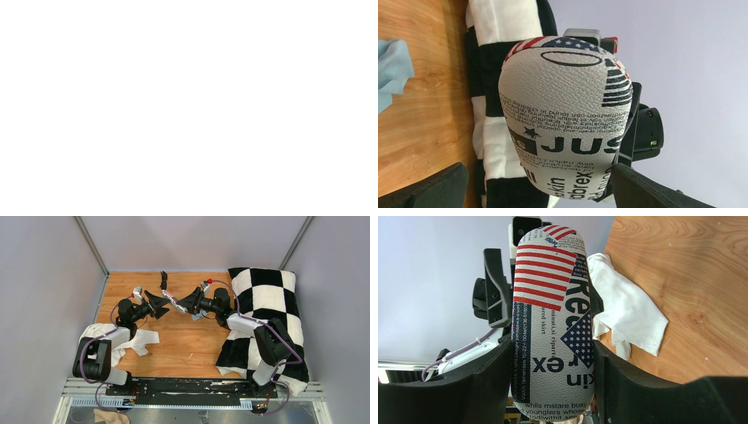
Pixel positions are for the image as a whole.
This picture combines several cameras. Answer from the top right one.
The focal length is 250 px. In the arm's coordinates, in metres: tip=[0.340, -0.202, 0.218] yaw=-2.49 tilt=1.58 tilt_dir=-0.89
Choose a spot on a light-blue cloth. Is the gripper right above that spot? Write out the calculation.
Light-blue cloth: at (381, 70)
Going straight down, the gripper lands at: (537, 165)
Gap right in the image ~ -0.002 m
Gap up in the image ~ 0.160 m
Image right, in the arm's axes = (cos(yaw), sin(yaw)) = (cos(-2.49), sin(-2.49)) = (-0.795, -0.606)
Image up, in the arm's axes = (-sin(yaw), cos(yaw)) = (0.606, -0.795)
Move = gap right * image right + gap up * image up = -0.002 * (-0.795, -0.606) + 0.160 * (0.606, -0.795) = (0.099, -0.126) m
Goal = tip + move = (0.340, -0.202) + (0.099, -0.126) = (0.439, -0.328) m
Distance to move = sqrt(0.099**2 + (-0.126)**2) = 0.160 m
Lined up (within 0.02 m)? 0.160 >= 0.02, so no
